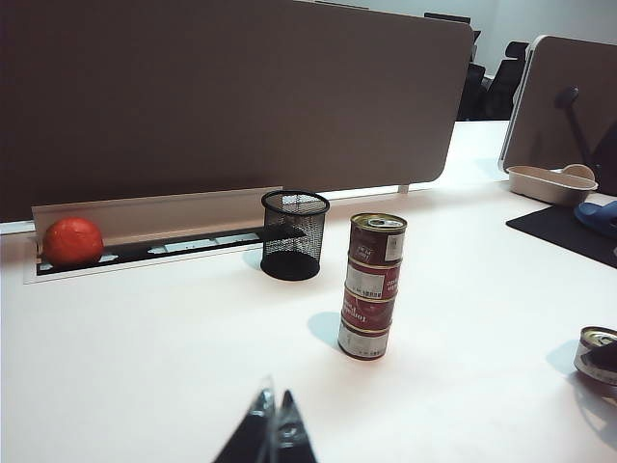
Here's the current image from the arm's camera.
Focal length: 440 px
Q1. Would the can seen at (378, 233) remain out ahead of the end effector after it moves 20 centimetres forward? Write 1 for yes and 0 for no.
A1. 1

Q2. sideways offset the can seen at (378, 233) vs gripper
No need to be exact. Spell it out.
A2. Right by six centimetres

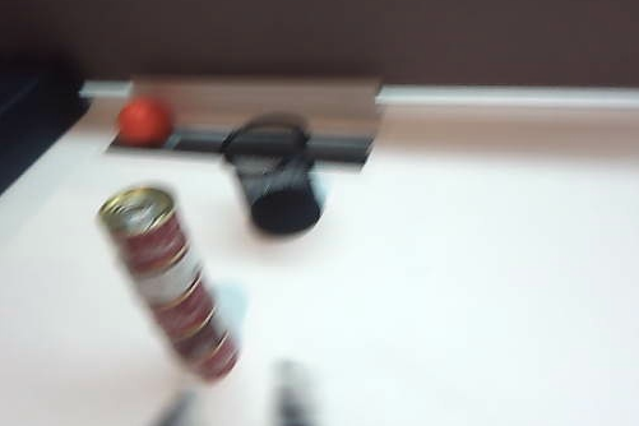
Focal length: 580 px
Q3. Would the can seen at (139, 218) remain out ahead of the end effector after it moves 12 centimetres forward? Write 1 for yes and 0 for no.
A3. 1

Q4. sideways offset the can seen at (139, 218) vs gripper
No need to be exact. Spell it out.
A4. Left by ten centimetres

